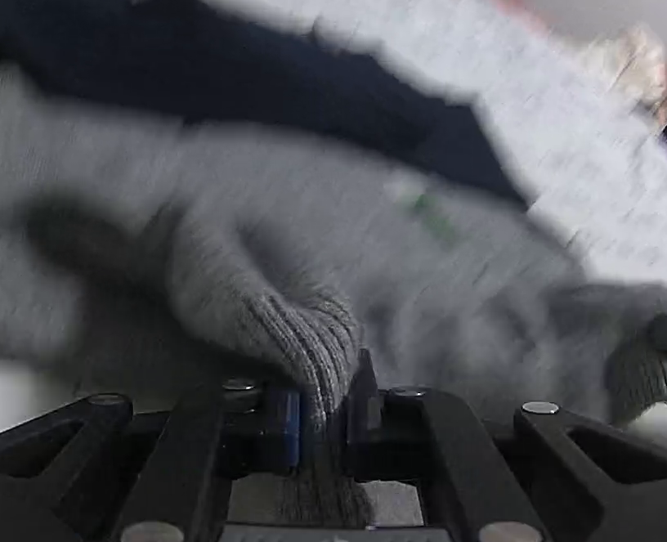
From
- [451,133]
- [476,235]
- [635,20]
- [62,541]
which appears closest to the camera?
[62,541]

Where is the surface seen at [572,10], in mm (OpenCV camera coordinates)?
(958, -1020, 2142)

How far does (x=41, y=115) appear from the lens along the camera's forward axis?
237 mm

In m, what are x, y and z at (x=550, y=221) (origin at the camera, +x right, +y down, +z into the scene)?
(0.182, -0.040, 0.491)

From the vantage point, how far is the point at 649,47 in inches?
42.70

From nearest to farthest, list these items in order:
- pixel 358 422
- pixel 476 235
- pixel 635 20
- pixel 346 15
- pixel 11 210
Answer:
pixel 358 422, pixel 11 210, pixel 476 235, pixel 346 15, pixel 635 20

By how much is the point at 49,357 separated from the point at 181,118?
6.42 inches

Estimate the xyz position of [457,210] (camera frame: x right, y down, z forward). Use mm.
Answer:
(82, -39, 398)

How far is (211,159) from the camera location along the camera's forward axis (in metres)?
0.289

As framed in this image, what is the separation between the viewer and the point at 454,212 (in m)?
0.393

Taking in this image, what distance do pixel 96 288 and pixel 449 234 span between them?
232mm

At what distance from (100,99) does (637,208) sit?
2.048ft

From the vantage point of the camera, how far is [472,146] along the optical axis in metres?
0.481

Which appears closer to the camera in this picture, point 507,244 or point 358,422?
point 358,422

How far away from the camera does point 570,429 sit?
8.6 centimetres

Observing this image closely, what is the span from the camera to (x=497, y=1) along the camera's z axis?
1.055 metres

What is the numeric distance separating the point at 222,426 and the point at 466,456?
3.7 cm

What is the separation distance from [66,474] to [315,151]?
0.957 feet

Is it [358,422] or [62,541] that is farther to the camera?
[358,422]

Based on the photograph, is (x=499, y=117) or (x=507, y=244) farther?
(x=499, y=117)

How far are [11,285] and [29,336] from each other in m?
0.018

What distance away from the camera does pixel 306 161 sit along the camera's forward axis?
1.100ft

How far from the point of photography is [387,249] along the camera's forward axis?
1.045 ft
